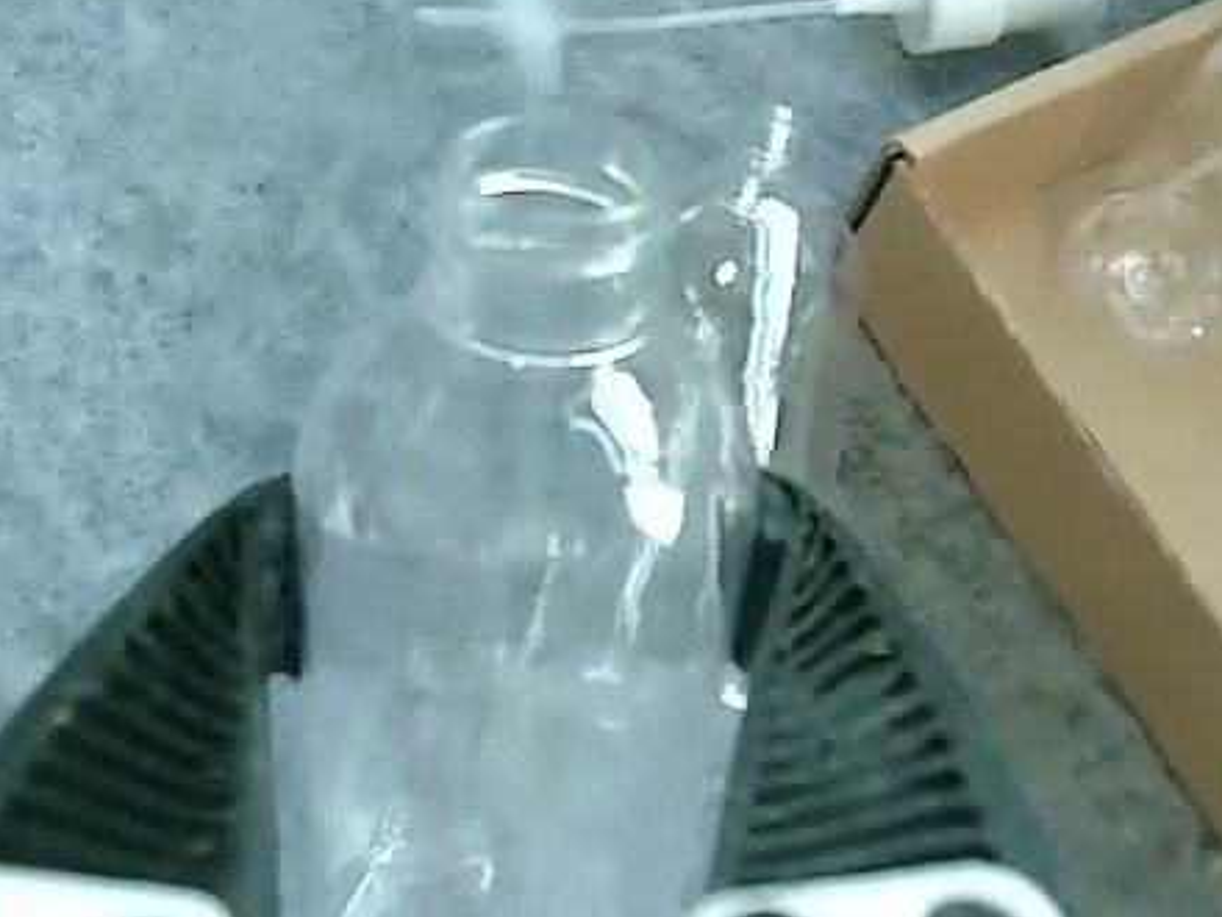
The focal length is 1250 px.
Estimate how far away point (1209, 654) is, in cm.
18.0
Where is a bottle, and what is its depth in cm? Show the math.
Position in the image: (762, 251)
Opposite edges: (722, 161), (844, 442)
Span in pixels = sqrt((844 - 722)**2 + (442 - 161)**2) = 306 px
Actual span ~ 6.1 cm
Distance from the camera = focal length * actual span / span in pixels = 1250 * 6.1 / 306 = 24.9 cm
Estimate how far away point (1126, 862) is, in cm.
19.6
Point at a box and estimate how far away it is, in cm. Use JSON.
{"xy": [1206, 501], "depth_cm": 22.7}
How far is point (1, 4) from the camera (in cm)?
25.6
